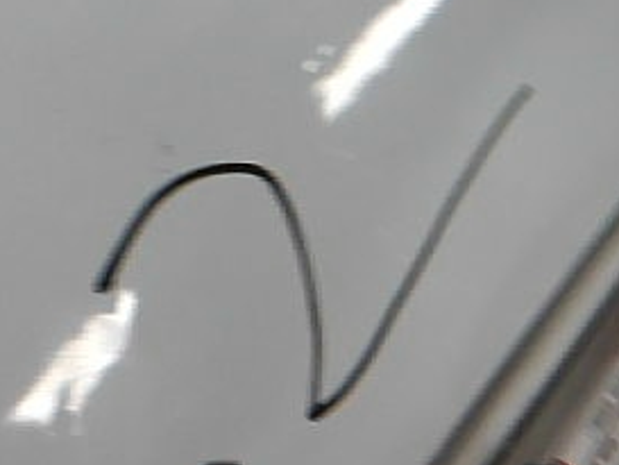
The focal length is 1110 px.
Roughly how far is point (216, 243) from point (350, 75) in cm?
8.3

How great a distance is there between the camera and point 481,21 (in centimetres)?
43.3

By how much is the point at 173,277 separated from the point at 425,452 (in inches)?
4.21

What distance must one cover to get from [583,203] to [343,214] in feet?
0.36

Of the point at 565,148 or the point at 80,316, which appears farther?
the point at 565,148

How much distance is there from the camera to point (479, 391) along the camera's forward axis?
0.40 meters

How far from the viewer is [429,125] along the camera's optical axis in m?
0.41

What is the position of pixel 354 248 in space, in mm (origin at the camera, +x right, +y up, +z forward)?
(16, -6, 386)

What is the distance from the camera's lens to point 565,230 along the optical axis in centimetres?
43.2

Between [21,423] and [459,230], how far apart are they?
0.17 metres

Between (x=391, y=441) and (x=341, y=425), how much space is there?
0.065 feet

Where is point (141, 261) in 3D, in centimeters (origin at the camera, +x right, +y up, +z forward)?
(-5.2, -0.9, 35.3)

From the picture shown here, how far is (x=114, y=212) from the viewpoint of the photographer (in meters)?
0.35

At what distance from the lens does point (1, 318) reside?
0.33 m

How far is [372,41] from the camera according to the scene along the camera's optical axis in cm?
40.8

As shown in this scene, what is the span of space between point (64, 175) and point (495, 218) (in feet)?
0.53

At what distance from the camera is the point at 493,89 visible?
42.9 centimetres

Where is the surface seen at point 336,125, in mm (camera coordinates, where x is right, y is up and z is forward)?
(10, 38, 393)

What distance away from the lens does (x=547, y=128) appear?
17.24 inches

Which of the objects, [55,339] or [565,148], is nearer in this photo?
[55,339]
